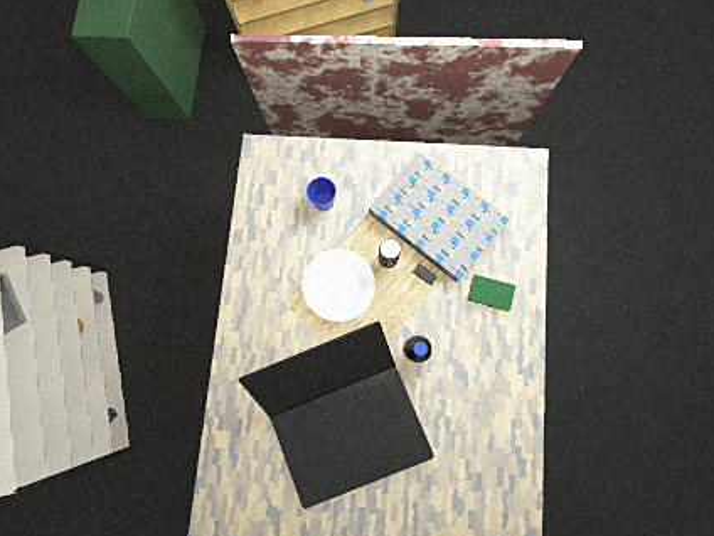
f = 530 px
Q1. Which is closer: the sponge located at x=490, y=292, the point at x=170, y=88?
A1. the sponge located at x=490, y=292

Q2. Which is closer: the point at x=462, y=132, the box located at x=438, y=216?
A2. the box located at x=438, y=216

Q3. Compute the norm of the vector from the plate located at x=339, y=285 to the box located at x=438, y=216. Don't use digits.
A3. one foot

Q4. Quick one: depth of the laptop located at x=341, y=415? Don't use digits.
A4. four feet

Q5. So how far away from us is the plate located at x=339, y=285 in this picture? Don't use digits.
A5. five feet

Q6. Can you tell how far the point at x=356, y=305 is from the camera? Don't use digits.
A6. five feet

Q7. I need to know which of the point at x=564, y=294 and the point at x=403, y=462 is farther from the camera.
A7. the point at x=564, y=294

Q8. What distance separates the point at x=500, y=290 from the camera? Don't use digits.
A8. five feet

